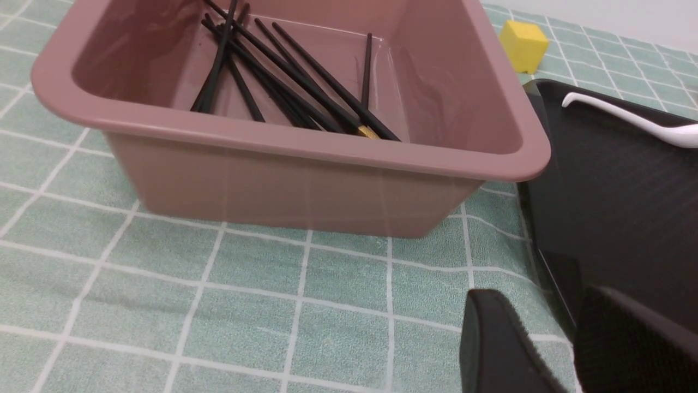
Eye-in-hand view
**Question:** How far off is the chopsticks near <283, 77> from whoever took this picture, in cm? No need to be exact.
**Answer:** About 39cm from the camera.

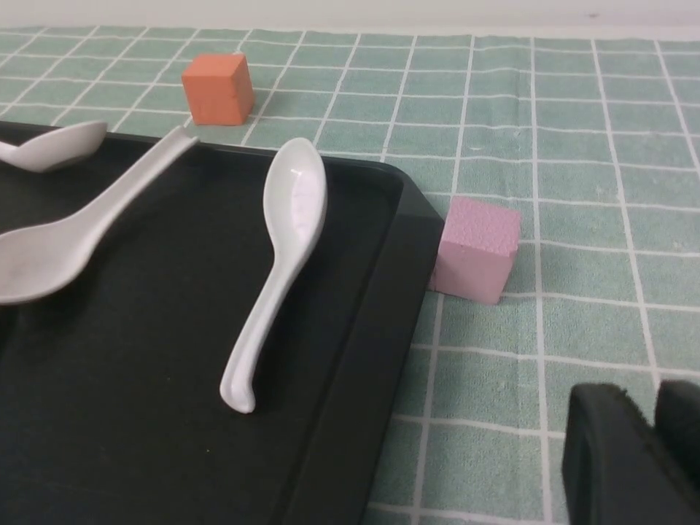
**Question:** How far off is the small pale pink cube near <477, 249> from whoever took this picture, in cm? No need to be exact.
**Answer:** About 29cm from the camera.

